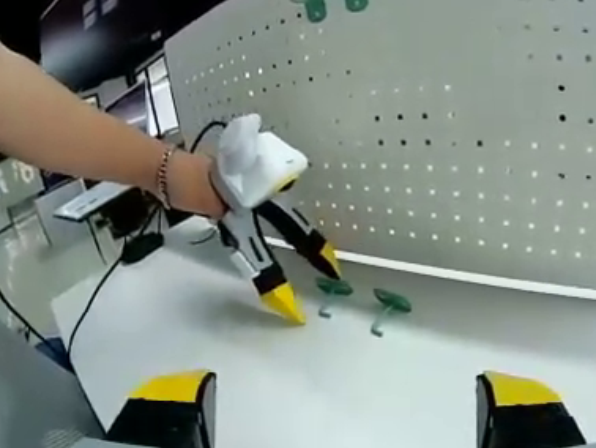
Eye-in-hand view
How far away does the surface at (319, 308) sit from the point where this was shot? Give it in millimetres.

353 millimetres

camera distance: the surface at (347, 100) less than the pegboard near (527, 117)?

No

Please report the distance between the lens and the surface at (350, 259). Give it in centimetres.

42.9 centimetres

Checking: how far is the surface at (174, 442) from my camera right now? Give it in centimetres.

6.8 centimetres

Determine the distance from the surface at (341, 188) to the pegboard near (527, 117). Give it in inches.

8.8 inches

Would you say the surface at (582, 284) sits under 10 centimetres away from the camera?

No

